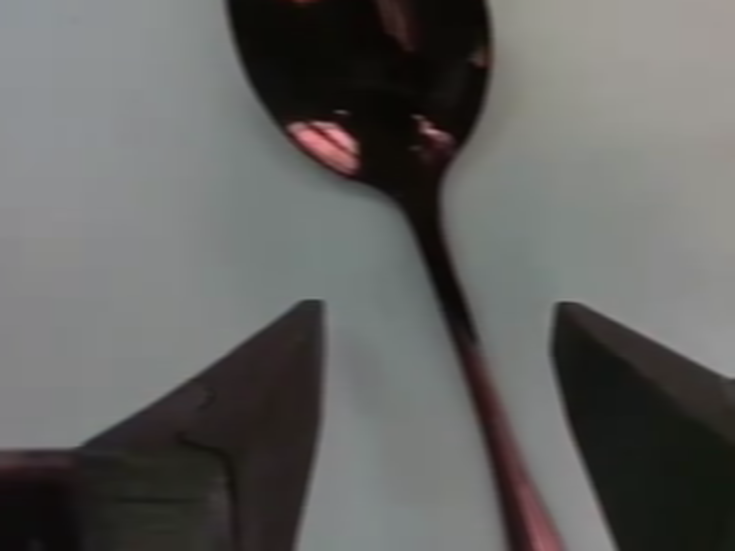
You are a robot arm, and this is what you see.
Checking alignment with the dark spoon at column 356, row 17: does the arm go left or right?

left

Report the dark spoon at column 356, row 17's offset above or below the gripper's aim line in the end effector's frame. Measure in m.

0.053 up

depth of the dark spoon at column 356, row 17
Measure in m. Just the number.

0.095

